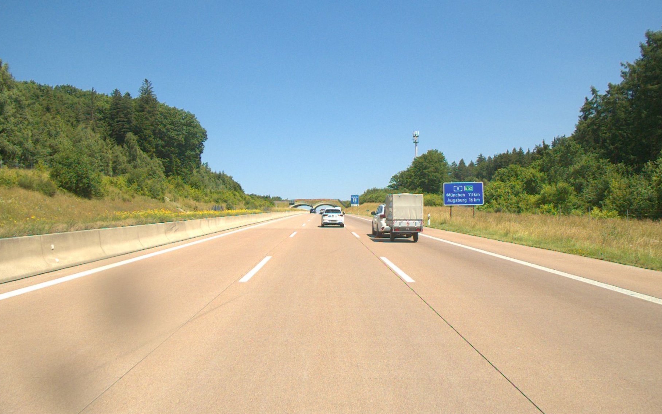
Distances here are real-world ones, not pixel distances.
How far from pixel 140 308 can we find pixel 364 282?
476 cm

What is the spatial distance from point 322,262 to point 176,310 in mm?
7848

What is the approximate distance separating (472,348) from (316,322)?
2.23m

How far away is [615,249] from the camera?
2202 centimetres

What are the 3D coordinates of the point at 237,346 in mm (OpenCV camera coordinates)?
(-1039, 1478, 6564)

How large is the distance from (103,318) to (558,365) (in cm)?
591

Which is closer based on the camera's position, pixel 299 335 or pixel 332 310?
pixel 299 335

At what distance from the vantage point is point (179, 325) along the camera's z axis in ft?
24.8

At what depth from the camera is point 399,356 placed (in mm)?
6095

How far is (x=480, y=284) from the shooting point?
11855 mm

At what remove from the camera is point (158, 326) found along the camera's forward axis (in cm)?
761

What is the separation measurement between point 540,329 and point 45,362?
225 inches

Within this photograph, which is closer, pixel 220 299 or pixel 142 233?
pixel 220 299

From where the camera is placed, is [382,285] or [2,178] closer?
[382,285]

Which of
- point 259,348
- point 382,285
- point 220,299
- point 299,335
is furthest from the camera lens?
point 382,285

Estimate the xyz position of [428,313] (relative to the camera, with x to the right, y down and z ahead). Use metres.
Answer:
(1.43, 1.48, 8.58)

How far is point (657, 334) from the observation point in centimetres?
725

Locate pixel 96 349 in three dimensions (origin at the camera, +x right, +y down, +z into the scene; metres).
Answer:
(-2.54, 1.46, 6.38)

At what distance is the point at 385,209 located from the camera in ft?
94.2

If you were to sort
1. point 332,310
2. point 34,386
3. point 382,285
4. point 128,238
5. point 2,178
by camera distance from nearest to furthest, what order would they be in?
point 34,386
point 332,310
point 382,285
point 128,238
point 2,178

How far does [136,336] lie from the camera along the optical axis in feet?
22.8

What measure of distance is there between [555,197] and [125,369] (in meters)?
67.7

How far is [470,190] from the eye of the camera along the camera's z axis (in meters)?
51.7
